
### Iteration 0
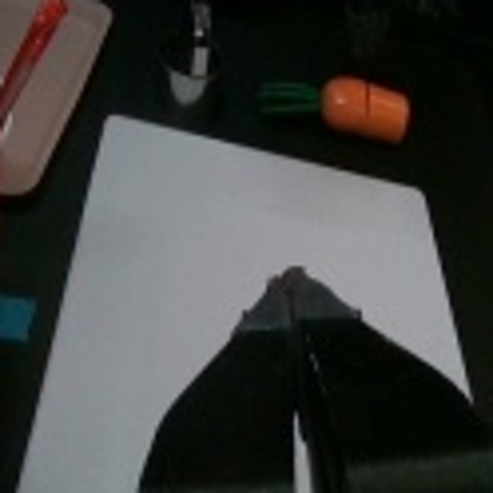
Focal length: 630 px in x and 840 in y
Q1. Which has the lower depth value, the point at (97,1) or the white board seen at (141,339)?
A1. the white board seen at (141,339)


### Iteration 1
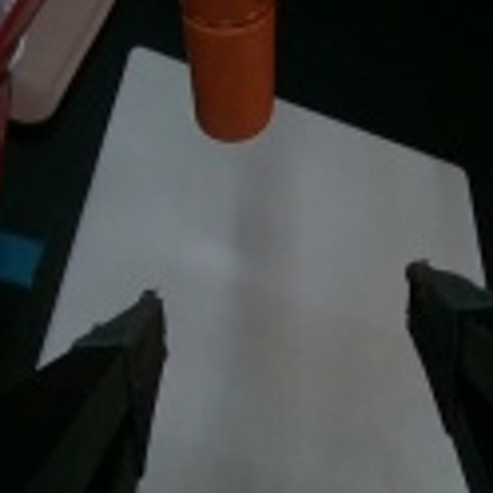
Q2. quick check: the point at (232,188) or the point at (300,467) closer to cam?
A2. the point at (300,467)

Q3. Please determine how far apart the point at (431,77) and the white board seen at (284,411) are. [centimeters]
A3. 29.8 cm

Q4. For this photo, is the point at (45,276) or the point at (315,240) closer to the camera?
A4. the point at (45,276)

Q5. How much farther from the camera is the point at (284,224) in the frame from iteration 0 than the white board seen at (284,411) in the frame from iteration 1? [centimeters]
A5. 12.5 cm

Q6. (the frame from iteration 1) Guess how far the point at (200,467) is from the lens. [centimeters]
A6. 31.1 cm

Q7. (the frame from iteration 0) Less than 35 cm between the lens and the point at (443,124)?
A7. no

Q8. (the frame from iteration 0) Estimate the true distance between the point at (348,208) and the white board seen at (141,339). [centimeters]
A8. 19.1 cm

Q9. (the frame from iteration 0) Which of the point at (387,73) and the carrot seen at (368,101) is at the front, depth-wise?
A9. the carrot seen at (368,101)

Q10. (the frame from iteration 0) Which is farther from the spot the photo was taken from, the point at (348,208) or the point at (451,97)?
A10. the point at (451,97)

